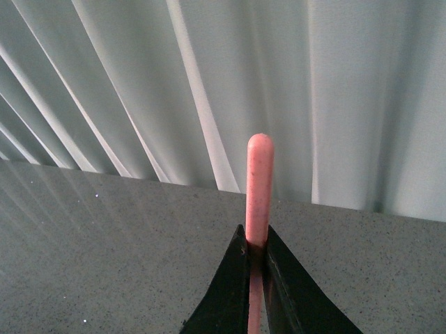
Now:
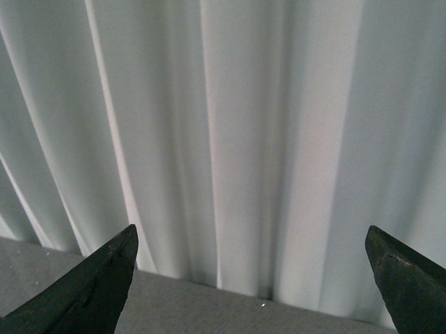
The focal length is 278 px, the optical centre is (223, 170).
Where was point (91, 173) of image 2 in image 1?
[155, 81]
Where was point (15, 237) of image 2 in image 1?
[95, 170]
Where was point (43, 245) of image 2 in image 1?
[120, 175]
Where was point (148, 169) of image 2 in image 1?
[221, 58]
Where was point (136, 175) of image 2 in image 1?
[208, 68]
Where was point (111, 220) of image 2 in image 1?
[184, 138]
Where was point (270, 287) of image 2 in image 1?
[383, 200]
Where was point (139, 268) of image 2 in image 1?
[220, 190]
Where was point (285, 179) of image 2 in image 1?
[424, 35]
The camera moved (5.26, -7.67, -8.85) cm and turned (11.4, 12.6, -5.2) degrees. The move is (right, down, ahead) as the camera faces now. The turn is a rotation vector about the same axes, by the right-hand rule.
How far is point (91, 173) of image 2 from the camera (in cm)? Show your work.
Same point in image 1: (155, 81)
Lens distortion: small
Corrected for the turn = (155, 81) rotated by (-11.4, -12.6, 5.2) degrees = (97, 126)
Shift in y = 126 - 173 = -47 px
Pixels from centre = 126 - 170 = -44 px
Depth = (focal length * move down - pixels from centre * move ahead) / shift = (278 * (-7.67) - (-44) * (-8.85)) / (-47) = (-2132.26 - 389.4) / (-47) = -2521.66 / (-47) = 53.7 cm
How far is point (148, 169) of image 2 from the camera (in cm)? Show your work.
Same point in image 1: (221, 58)
Lens distortion: small
Corrected for the turn = (221, 58) rotated by (-11.4, -12.6, 5.2) degrees = (168, 114)
Shift in y = 114 - 169 = -55 px
Pixels from centre = 114 - 170 = -56 px
Depth = (focal length * move down - pixels from centre * move ahead) / shift = (278 * (-7.67) - (-56) * (-8.85)) / (-55) = (-2132.26 - 495.6) / (-55) = -2627.86 / (-55) = 47.8 cm
